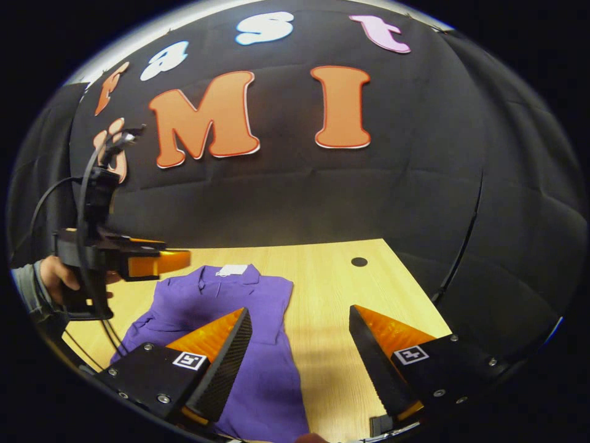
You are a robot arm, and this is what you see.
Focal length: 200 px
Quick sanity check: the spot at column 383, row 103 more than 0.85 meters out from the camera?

No

